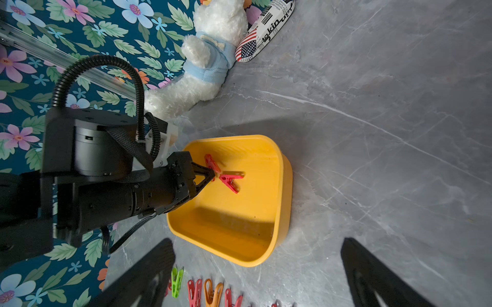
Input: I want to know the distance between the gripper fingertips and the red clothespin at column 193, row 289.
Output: 32.9 centimetres
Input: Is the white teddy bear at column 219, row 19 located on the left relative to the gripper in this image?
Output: yes
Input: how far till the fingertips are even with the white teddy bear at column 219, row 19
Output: 35.9 centimetres
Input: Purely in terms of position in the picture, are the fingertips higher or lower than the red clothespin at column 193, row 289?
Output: higher
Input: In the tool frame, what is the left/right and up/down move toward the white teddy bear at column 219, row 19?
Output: left: 7.3 centimetres, up: 15.3 centimetres
